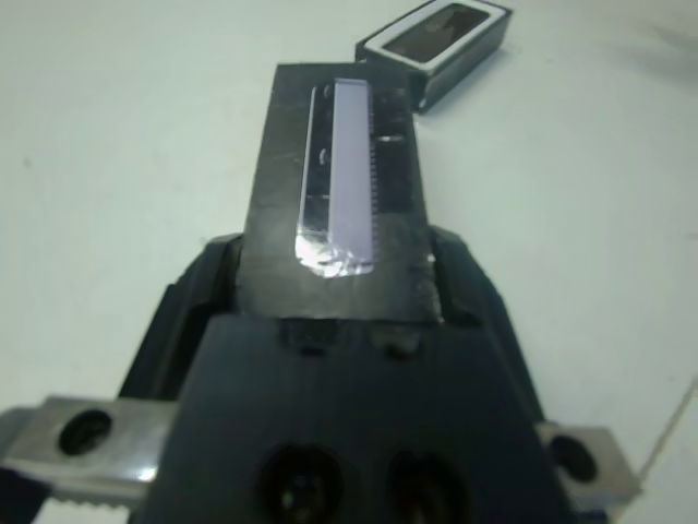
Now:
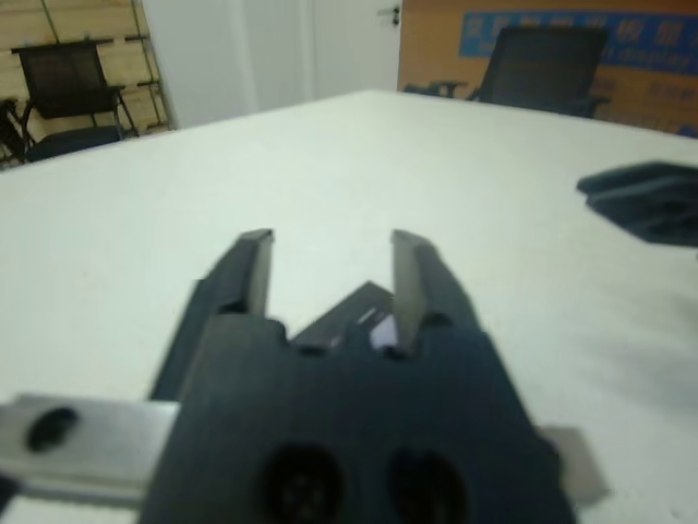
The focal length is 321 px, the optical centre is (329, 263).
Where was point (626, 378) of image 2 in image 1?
[623, 58]
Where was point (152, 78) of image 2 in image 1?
out of view
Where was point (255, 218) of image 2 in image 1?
out of view
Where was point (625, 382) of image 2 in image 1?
[622, 60]
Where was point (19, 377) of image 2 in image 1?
[177, 52]
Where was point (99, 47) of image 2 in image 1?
out of view
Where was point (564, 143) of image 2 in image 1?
out of view
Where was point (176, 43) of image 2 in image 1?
out of view
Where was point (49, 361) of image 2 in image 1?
[196, 45]
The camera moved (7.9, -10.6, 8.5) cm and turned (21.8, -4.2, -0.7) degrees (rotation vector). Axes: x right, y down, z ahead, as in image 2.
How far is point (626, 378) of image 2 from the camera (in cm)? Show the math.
In image 1: (623, 58)
Lens distortion: too large to triangulate
Depth ≈ 15.0 cm
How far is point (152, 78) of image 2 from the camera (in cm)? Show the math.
In image 1: out of view, so can't triangulate
Depth ≈ 215.9 cm
